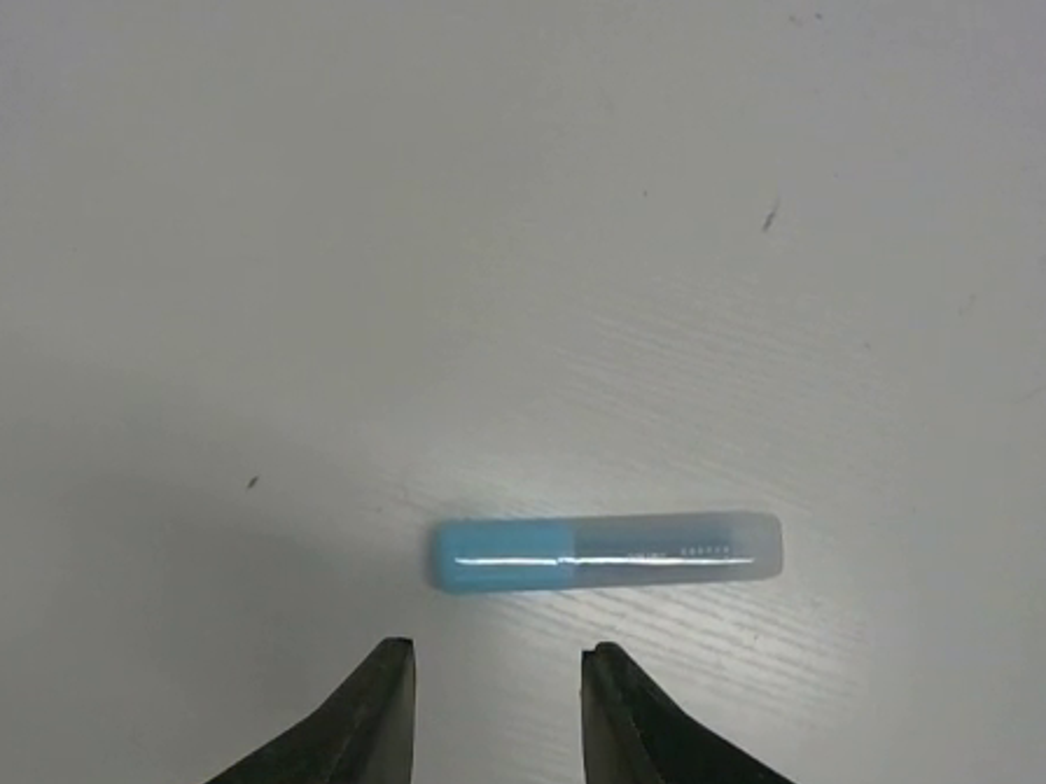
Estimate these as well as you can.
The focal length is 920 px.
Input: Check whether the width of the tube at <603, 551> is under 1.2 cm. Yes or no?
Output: no
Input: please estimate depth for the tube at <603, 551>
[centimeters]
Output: about 30.6 cm
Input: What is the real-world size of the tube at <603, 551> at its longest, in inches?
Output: about 4.7 in
